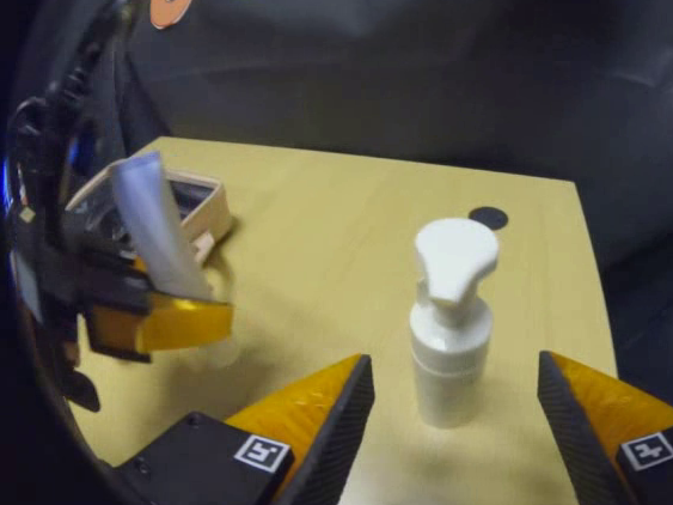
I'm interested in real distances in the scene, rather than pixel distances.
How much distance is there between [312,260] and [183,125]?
1.989 ft

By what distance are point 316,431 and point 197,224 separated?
1.362ft

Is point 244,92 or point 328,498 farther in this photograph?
point 244,92

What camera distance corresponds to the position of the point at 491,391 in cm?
29.7

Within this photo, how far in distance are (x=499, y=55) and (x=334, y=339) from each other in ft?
1.711

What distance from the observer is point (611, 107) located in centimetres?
47.8

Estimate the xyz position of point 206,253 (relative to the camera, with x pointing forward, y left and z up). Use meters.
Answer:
(0.480, 0.167, -0.003)

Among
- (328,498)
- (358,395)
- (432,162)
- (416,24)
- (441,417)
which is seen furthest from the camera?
(432,162)

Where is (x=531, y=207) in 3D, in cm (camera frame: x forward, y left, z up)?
(50.0, -27.2, 7.1)

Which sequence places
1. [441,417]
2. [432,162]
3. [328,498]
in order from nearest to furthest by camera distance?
[328,498]
[441,417]
[432,162]

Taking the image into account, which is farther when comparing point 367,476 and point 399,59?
point 399,59

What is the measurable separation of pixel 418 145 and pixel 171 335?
0.582m

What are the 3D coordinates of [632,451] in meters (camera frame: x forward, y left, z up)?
(0.059, -0.061, -0.055)

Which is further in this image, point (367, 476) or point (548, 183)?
point (548, 183)

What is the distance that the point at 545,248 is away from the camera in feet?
1.405

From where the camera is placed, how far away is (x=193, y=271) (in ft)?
0.810

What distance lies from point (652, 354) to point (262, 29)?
1.334 m

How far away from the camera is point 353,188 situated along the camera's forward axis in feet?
1.985

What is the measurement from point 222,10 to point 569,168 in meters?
0.755

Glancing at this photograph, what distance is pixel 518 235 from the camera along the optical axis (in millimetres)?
459

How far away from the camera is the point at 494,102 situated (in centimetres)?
56.0

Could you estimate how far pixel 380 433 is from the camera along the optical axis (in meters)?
0.287

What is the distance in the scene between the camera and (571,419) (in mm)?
89
